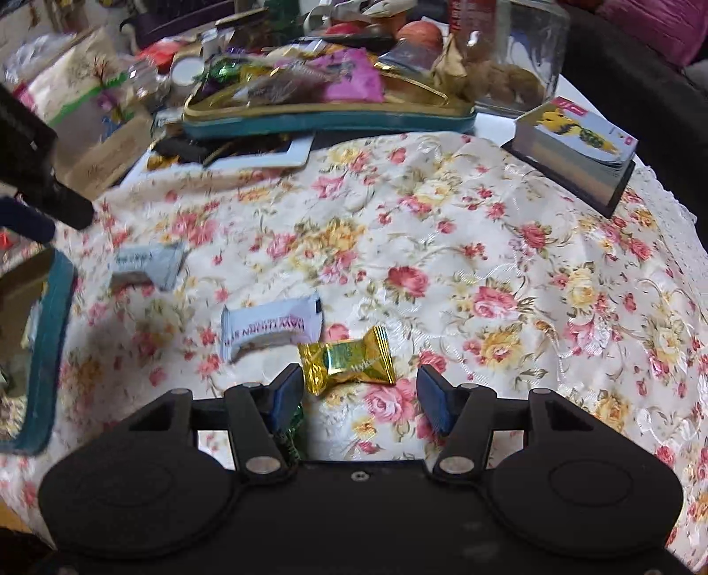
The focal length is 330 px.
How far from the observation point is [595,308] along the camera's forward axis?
178mm

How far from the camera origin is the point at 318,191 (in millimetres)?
253

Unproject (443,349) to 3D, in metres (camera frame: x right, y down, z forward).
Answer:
(0.044, 0.032, 0.176)

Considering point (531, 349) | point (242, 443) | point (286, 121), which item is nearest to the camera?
point (242, 443)

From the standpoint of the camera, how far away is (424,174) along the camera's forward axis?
24.9 cm

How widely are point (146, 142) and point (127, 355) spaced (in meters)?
0.281

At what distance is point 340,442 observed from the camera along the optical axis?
153mm

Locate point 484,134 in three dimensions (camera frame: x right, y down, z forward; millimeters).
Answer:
(123, -159, 292)

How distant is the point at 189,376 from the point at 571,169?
0.335m

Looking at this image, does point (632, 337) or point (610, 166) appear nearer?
point (632, 337)

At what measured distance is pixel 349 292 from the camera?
0.644 ft

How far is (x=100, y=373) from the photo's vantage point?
0.179m

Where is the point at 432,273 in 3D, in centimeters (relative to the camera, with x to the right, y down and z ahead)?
(4.3, -1.1, 20.3)

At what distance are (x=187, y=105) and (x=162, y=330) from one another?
0.220 m

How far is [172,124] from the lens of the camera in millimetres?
286

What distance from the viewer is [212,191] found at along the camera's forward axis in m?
0.266

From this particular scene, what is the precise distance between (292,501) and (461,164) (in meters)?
0.264

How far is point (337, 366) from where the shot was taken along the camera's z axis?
0.540ft

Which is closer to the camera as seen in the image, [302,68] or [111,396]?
[111,396]

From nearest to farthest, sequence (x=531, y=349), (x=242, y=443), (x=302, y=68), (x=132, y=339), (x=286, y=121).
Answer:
(x=242, y=443)
(x=531, y=349)
(x=132, y=339)
(x=302, y=68)
(x=286, y=121)

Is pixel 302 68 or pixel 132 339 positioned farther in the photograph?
pixel 302 68

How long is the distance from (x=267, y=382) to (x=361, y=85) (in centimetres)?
25.9

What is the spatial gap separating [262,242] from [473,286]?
14.8 centimetres
